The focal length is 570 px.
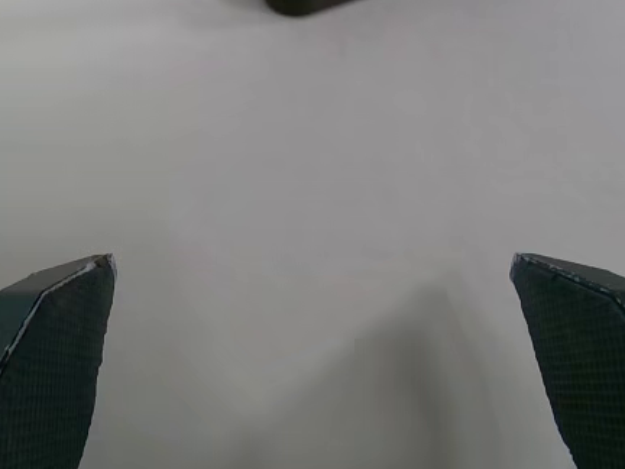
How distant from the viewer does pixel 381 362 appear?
0.10m

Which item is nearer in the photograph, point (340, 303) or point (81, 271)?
point (81, 271)

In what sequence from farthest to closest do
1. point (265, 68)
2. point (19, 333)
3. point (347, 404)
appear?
point (265, 68), point (347, 404), point (19, 333)

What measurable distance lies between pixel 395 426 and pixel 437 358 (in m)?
0.01

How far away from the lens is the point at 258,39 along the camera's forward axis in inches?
6.27

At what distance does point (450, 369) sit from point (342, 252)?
1.22 inches

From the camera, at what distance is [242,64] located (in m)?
0.15

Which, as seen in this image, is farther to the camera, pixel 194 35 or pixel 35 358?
pixel 194 35

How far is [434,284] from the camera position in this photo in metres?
0.12

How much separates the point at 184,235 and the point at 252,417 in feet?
0.13

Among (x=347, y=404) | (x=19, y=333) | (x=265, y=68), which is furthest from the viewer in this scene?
(x=265, y=68)

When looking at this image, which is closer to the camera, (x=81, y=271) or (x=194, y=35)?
(x=81, y=271)

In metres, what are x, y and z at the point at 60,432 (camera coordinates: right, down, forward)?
(-0.033, 0.026, 0.072)

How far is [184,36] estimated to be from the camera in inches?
6.21

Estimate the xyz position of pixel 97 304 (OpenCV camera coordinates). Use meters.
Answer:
(-0.034, 0.011, 0.088)

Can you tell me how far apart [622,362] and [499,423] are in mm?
29

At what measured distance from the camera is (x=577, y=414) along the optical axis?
3.34 inches

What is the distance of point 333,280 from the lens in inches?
4.53

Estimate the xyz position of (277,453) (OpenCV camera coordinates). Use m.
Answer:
(-0.006, 0.036, 0.094)

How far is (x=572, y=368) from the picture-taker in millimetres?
86

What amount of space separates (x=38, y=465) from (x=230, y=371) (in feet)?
0.13

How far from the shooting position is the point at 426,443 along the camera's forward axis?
96mm

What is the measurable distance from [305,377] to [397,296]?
25 mm
